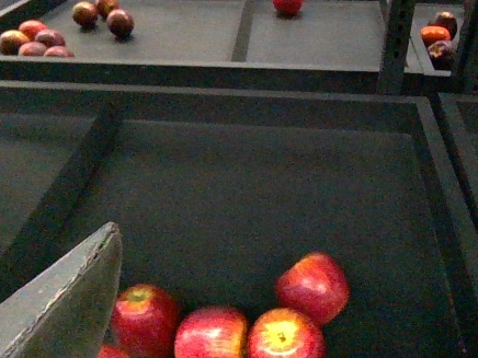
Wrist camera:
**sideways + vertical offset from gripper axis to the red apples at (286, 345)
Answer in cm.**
right: 1.3, down: 31.8

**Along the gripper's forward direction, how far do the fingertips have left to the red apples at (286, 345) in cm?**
19.7

